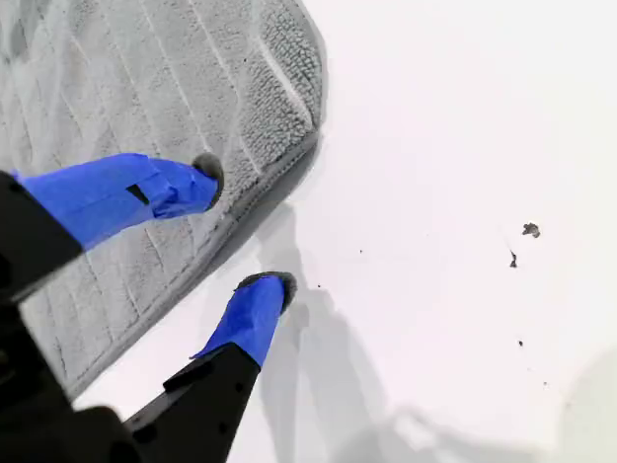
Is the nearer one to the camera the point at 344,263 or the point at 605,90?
the point at 605,90

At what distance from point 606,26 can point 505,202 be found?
0.048 meters

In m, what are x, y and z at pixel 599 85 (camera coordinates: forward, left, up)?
(0.108, -0.070, 0.035)

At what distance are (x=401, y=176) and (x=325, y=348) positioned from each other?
64 mm

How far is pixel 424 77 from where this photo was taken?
134mm

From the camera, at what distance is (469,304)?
0.125 m

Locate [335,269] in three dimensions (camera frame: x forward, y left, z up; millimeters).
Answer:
(151, -9, -13)

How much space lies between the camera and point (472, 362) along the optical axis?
12.4cm

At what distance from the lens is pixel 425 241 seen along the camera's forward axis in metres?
0.132

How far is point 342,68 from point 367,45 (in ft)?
0.036

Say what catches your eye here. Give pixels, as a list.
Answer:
- towel (139, 84)

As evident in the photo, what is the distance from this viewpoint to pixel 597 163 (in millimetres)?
108

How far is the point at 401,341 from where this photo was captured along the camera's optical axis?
0.137 metres

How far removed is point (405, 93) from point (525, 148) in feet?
0.130

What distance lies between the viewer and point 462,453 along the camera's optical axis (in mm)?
125

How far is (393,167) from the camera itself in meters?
0.139

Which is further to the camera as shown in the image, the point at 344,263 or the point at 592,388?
the point at 344,263
